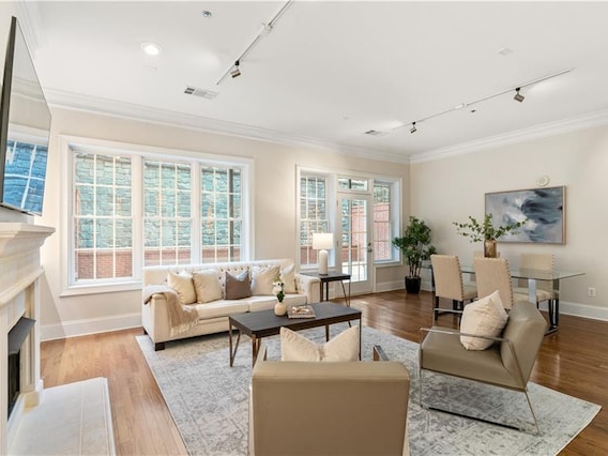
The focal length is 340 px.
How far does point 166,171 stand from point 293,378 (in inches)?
168

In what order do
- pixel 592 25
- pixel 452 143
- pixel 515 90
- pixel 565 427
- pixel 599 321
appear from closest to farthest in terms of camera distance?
pixel 565 427
pixel 592 25
pixel 515 90
pixel 599 321
pixel 452 143

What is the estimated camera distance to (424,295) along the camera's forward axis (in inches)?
257

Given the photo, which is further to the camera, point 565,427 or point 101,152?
point 101,152

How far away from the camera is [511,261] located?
5.73 m

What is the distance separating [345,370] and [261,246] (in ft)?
14.0

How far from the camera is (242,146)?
5.34 meters

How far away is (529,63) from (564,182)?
267 centimetres

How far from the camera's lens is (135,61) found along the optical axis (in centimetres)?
325

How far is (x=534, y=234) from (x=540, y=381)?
127 inches

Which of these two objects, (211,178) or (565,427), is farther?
(211,178)

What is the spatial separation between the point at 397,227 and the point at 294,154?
288 centimetres

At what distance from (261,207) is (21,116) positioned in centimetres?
384

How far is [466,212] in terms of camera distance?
642 centimetres

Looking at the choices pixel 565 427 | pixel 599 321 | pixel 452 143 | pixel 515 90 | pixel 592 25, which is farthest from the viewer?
pixel 452 143

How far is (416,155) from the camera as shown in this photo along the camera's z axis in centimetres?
727

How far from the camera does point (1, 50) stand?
5.90ft

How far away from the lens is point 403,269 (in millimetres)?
7383

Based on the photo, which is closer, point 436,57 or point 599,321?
point 436,57

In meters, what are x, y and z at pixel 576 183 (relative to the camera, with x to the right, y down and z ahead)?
(3.98, -0.65, 5.00)

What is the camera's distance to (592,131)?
484cm

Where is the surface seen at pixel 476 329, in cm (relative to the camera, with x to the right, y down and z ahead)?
(125, 73, 248)

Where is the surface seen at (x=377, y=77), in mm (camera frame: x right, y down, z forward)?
(778, -1596, 3633)
